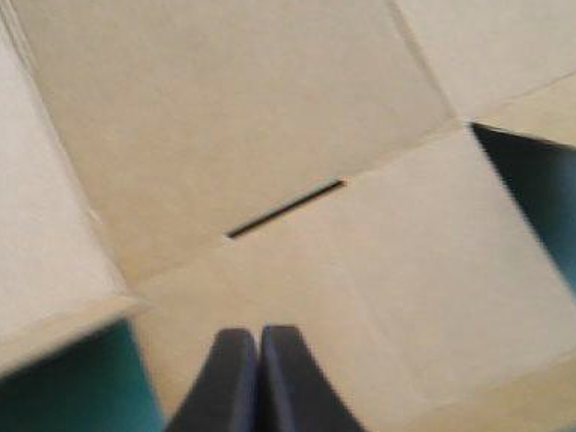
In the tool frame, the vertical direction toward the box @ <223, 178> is down.
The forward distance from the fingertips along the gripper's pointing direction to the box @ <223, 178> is 24 centimetres.
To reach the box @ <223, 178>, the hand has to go left.
